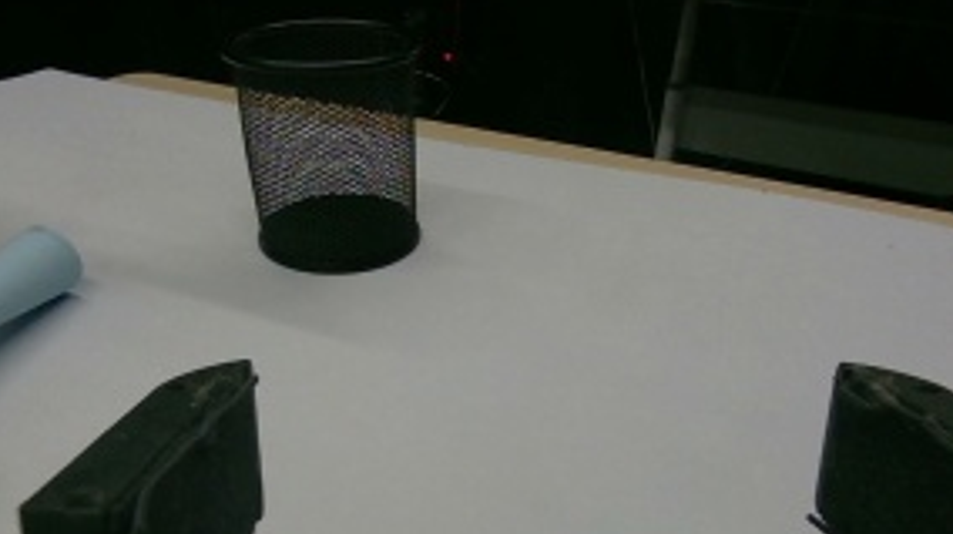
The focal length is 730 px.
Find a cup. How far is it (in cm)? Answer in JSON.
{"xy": [327, 68], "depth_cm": 29.3}
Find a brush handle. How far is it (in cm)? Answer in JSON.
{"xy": [28, 270], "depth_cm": 29.5}
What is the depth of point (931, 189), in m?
1.56
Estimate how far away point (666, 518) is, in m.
0.23
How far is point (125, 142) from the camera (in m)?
0.49
